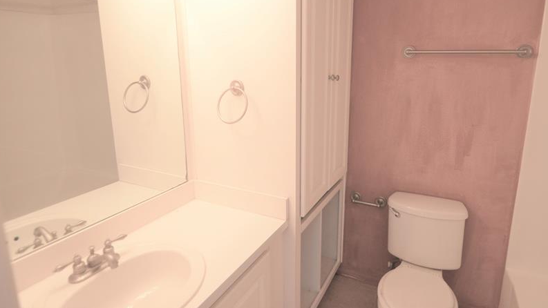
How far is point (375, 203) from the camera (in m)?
1.948
